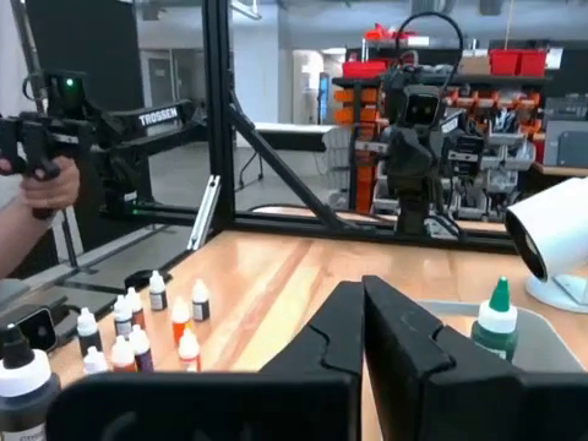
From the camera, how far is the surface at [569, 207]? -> 455 mm.
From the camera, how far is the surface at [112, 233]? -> 2924 mm.
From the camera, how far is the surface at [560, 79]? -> 3543 mm.
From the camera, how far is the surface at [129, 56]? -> 2924 mm.
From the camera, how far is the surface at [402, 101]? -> 549 mm.
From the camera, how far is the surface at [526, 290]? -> 534 mm.
